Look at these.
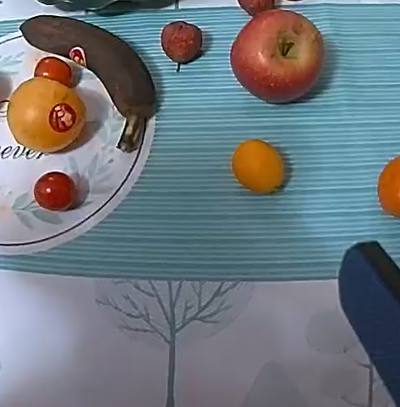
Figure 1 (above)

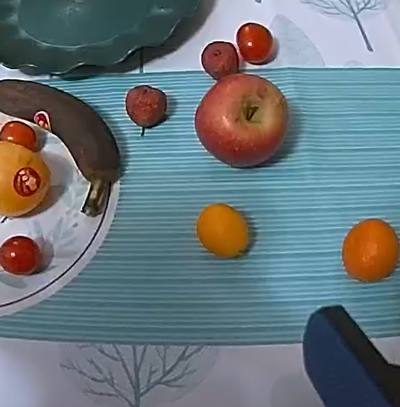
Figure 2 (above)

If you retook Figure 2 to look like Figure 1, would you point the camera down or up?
down
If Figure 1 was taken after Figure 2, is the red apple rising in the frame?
yes
